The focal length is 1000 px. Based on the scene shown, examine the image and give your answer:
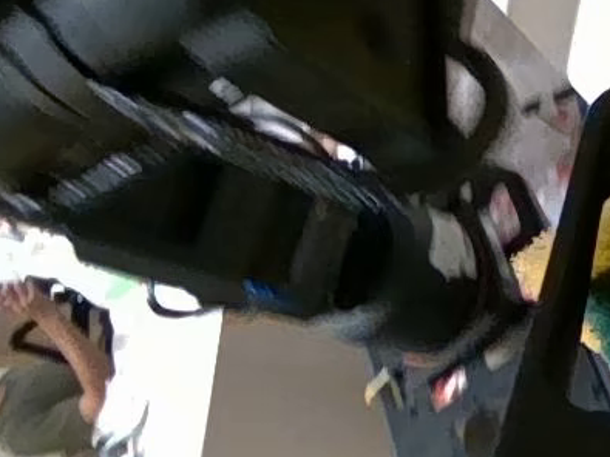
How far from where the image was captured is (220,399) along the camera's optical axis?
67.39 inches

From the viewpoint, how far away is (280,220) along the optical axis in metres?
0.495

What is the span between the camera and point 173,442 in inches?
69.53

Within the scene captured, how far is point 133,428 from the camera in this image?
186.9 centimetres

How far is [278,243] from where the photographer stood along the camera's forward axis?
0.496 metres

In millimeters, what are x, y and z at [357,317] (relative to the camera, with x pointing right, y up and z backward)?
(29, -46, -540)

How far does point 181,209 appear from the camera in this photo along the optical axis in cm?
46.3

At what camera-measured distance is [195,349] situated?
1.722 m

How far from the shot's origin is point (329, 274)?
51.9cm

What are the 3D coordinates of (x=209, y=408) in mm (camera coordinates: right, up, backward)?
(-137, -280, -1687)

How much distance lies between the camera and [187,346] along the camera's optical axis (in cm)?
175.8
